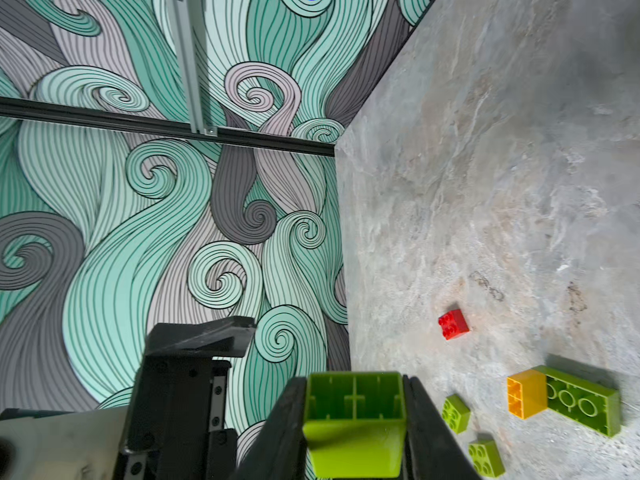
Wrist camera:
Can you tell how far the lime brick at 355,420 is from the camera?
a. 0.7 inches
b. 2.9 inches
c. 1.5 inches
b.
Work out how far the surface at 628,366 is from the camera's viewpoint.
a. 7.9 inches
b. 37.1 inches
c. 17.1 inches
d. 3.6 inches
a.
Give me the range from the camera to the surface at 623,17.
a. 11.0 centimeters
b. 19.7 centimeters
b.
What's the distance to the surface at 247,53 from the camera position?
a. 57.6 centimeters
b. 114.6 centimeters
a.
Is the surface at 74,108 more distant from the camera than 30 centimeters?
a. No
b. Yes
b.
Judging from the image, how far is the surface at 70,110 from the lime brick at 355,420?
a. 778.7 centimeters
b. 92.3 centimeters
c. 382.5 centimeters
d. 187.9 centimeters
b.
